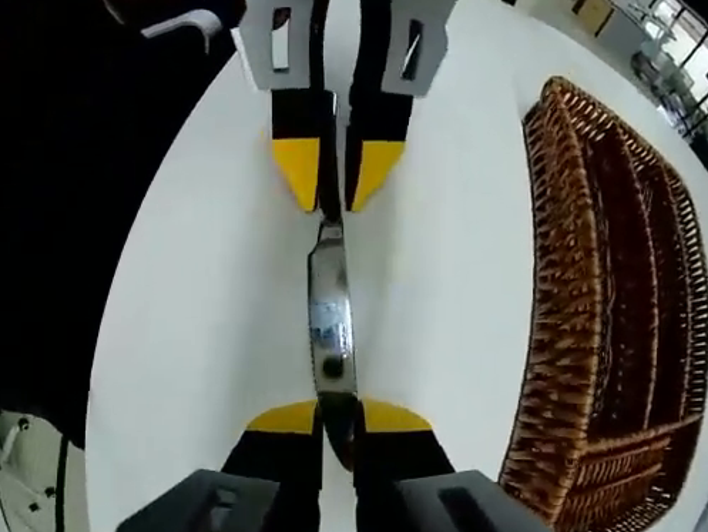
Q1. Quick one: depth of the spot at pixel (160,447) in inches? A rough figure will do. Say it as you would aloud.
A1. Four inches

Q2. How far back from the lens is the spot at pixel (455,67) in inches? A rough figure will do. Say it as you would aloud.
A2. Nine inches

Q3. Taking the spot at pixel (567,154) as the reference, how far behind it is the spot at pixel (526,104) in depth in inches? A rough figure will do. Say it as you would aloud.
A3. Three inches

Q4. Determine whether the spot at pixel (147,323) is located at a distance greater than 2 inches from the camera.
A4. Yes

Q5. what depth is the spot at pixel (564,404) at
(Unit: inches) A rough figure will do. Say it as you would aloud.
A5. Four inches

